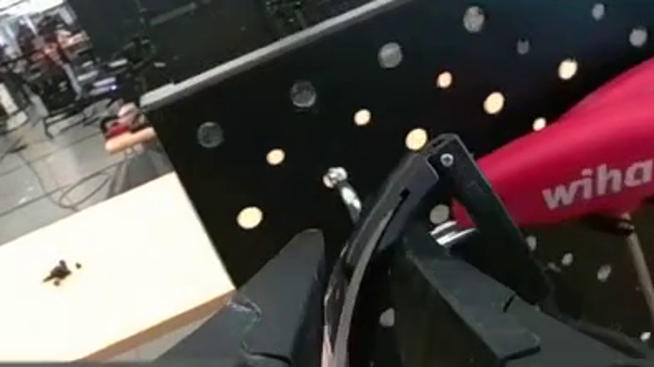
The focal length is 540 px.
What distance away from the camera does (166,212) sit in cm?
130.9

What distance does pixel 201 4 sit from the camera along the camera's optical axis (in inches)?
84.75

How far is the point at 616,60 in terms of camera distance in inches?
6.60

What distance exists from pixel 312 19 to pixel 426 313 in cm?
272.3

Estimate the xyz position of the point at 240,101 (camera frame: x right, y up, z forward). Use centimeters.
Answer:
(-2.2, 2.1, 13.8)

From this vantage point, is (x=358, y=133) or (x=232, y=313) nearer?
(x=232, y=313)

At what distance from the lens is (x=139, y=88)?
2579 mm

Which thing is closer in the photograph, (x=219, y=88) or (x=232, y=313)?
(x=232, y=313)

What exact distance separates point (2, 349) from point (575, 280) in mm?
1077

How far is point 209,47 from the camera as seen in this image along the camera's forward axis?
88.16 inches

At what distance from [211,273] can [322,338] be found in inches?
36.08

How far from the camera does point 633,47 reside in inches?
6.62

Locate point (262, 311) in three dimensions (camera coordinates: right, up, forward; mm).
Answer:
(-9, -17, 71)

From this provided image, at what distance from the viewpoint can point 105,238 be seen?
4.210 feet

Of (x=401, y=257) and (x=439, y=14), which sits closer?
(x=401, y=257)

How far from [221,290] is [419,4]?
828mm

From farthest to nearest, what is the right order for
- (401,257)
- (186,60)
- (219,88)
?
(186,60)
(219,88)
(401,257)

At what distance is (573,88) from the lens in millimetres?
167

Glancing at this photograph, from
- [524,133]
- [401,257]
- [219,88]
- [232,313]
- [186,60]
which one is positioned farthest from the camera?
[186,60]

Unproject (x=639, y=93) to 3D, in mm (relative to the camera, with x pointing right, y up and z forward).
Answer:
(83, 24, 143)

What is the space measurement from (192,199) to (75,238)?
1355 mm

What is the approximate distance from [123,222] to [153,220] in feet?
0.377

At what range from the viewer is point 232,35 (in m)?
2.244
